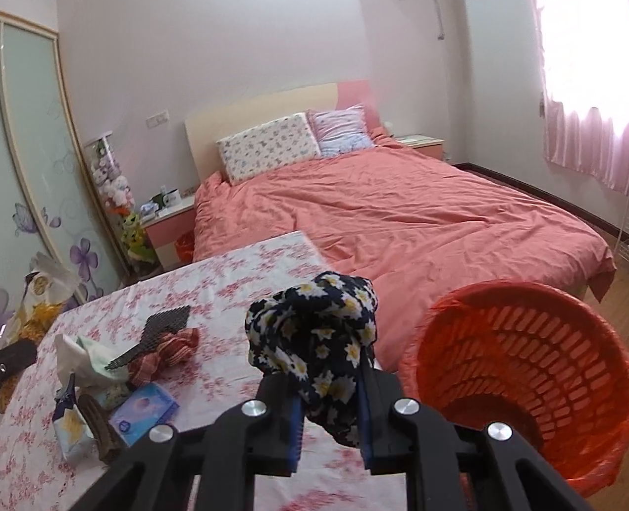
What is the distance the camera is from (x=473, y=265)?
754 millimetres

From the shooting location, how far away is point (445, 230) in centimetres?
97.1

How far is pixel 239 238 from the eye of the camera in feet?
4.085

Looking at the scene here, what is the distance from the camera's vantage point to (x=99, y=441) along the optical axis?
211 millimetres

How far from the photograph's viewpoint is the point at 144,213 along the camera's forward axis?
191.7 cm

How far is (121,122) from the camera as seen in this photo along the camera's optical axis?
181.0 centimetres

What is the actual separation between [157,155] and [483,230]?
2.194 meters

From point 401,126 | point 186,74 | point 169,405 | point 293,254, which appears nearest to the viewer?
point 169,405

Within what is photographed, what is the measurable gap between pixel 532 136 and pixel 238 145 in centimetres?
237.7

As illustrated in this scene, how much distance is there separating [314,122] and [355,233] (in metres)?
1.418

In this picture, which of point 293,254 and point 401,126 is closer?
point 293,254

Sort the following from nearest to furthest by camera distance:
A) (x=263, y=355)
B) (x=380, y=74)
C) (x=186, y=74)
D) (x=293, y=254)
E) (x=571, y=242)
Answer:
(x=263, y=355)
(x=293, y=254)
(x=571, y=242)
(x=186, y=74)
(x=380, y=74)

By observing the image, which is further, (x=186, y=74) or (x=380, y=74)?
(x=380, y=74)

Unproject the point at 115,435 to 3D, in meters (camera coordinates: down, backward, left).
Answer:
(0.176, -0.218, 0.207)

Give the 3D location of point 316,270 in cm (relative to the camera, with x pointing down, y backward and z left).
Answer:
(2.1, -43.4, -0.3)

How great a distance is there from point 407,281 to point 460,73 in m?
2.814

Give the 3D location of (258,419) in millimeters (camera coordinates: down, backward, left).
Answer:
(42, -69, 15)

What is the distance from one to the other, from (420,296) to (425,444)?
67.9cm

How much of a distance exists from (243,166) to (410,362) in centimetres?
193.1

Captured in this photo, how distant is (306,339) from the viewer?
9.8 cm

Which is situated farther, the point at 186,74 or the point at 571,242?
the point at 186,74

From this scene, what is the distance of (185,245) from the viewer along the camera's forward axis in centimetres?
195.4

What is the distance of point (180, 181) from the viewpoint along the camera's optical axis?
7.098ft
